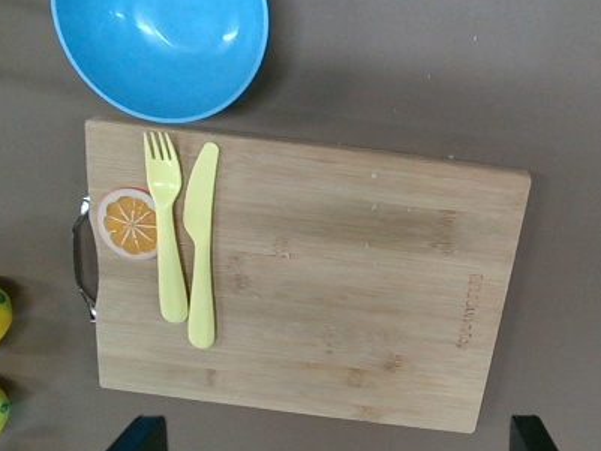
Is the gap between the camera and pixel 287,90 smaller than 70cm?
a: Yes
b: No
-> a: Yes
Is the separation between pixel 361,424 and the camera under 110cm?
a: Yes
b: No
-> a: Yes
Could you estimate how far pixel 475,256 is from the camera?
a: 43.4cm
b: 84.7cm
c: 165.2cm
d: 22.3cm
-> a: 43.4cm
